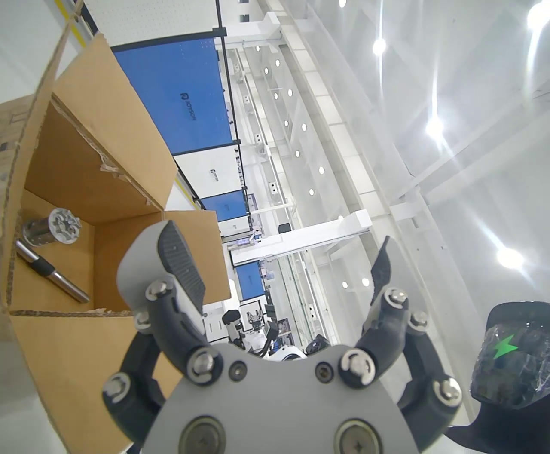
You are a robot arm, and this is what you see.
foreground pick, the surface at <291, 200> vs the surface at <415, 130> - the surface at <415, 130>
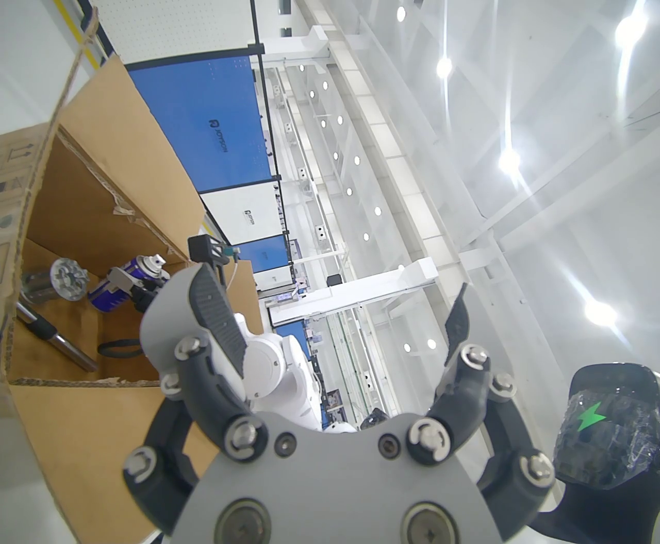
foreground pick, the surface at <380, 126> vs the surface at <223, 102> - the surface at <223, 102>
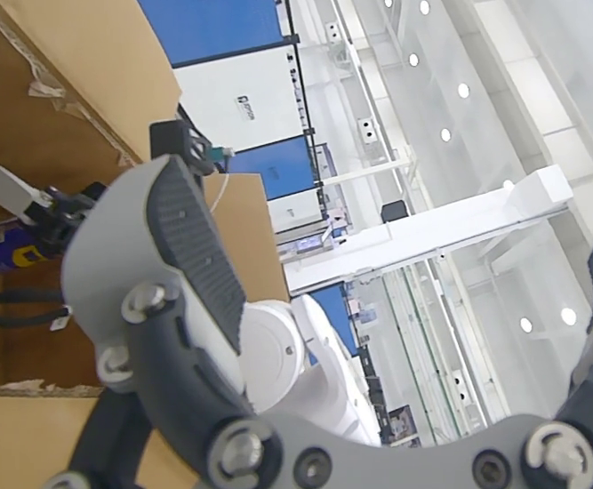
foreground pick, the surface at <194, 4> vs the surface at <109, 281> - the surface at <109, 281>
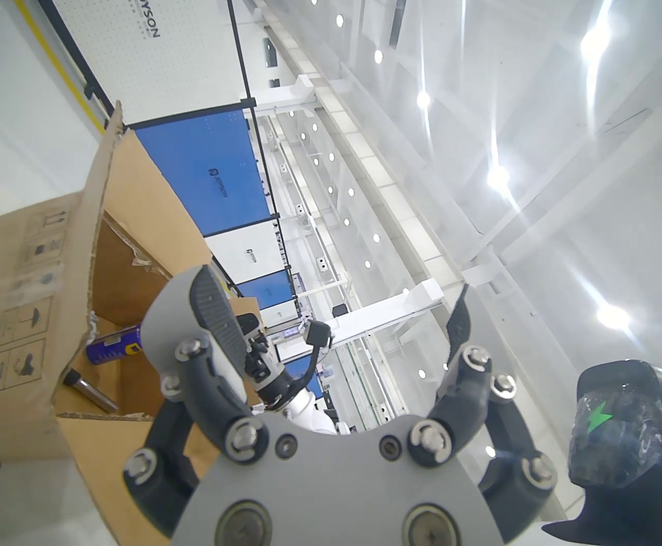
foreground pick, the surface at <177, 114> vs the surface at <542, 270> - the surface at <177, 114>
